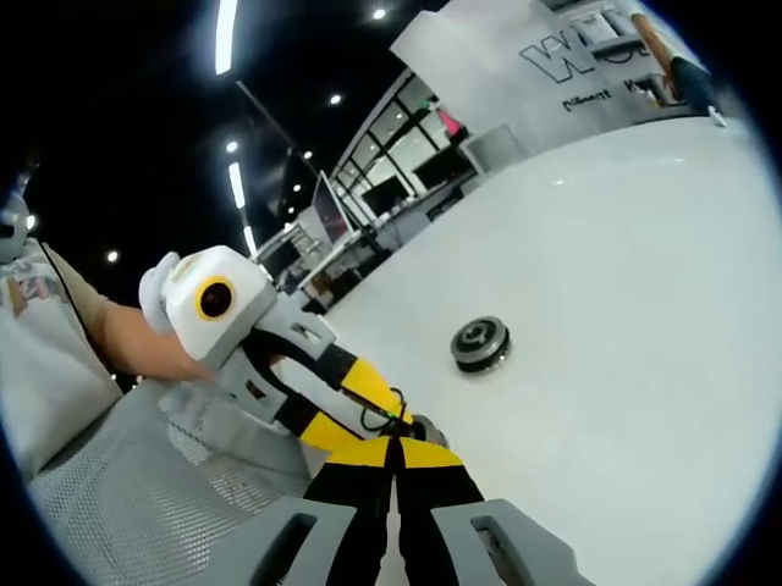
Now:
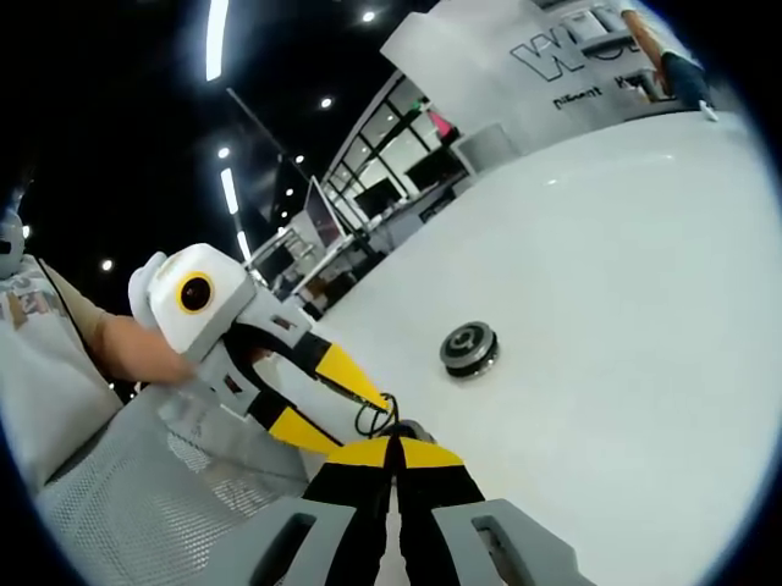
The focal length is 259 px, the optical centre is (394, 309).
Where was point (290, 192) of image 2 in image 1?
[297, 187]
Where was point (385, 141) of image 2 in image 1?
[394, 138]
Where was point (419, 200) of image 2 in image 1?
[427, 199]
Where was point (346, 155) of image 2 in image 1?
[354, 152]
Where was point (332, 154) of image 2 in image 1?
[341, 151]
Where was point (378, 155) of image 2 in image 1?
[386, 153]
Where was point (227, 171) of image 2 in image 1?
[235, 165]
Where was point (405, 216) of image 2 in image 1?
[412, 214]
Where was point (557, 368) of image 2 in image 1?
[567, 365]
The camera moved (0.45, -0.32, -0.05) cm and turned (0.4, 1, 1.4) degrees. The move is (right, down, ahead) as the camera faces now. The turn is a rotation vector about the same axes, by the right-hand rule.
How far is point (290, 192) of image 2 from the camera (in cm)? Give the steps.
Match in image 1: (297, 187)
Lens distortion: too large to triangulate
Depth ≈ 423.0 cm
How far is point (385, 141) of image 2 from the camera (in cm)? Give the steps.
Match in image 1: (394, 138)
Lens distortion: too large to triangulate
Depth ≈ 335.4 cm
